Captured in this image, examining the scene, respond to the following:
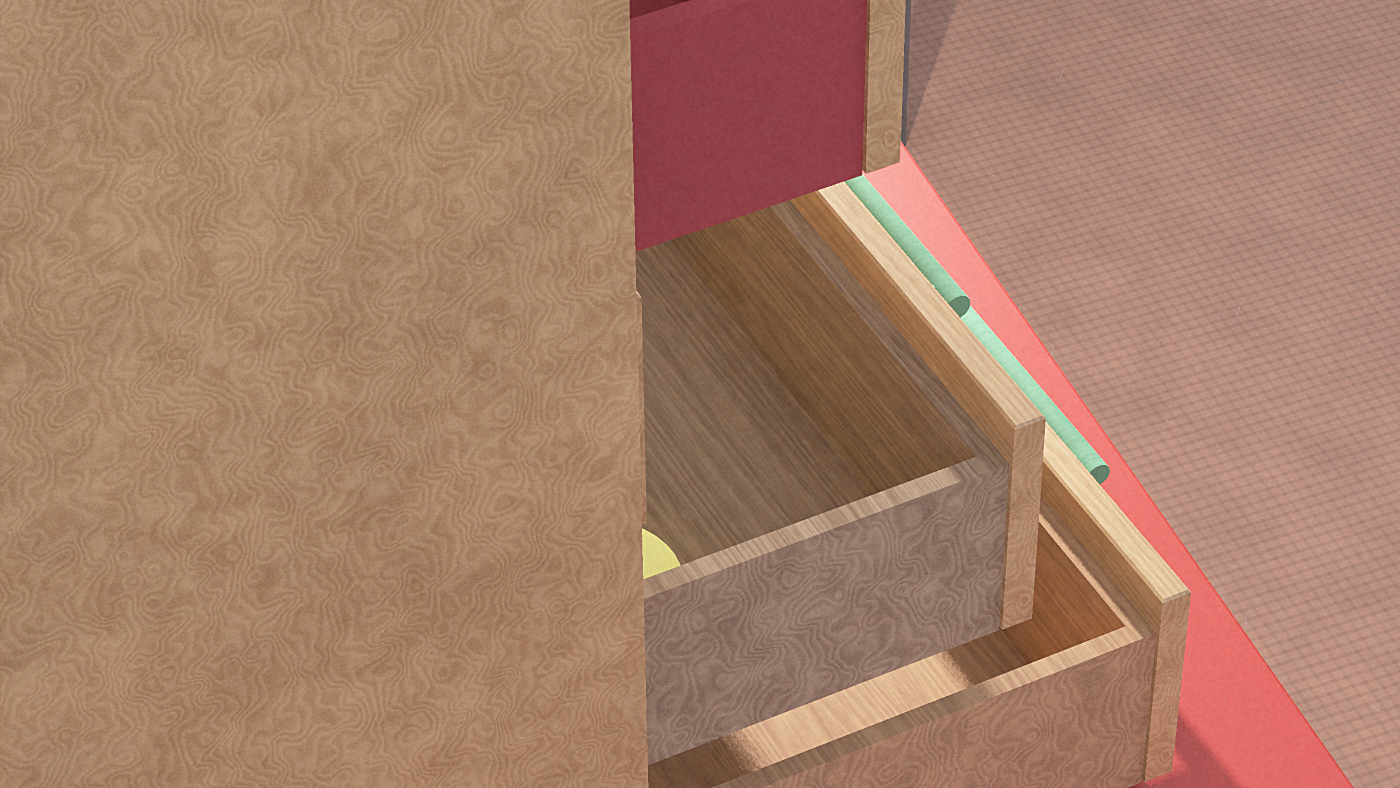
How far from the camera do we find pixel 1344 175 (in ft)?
10.027

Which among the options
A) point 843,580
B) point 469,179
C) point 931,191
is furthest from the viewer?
point 931,191

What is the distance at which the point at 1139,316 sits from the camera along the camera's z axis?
2938 millimetres

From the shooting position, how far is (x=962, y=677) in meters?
1.521

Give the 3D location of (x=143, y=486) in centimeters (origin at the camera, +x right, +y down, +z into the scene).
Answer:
(-15.6, 2.6, 111.9)

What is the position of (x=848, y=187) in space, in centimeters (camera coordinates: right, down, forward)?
(5.3, -7.3, 141.2)

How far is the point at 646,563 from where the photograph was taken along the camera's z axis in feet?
4.527

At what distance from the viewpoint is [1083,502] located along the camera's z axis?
1.455 metres

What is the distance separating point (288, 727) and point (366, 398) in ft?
0.413

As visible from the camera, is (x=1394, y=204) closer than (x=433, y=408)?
No

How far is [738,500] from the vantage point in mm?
1430

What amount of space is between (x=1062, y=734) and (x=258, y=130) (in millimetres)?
496

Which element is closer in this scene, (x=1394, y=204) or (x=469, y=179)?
(x=469, y=179)

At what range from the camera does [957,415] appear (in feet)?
4.426

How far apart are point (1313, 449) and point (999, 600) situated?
1494 millimetres

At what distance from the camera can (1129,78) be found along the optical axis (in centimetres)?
314.7

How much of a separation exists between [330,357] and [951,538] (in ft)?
0.968

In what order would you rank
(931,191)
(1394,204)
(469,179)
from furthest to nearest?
(1394,204) > (931,191) > (469,179)

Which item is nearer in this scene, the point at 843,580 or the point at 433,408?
the point at 433,408

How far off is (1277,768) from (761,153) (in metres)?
0.435

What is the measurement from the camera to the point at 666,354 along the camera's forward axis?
58.58 inches

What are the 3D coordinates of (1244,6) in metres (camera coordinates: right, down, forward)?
(0.440, -0.313, 3.215)

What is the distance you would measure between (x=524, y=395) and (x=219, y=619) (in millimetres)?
111
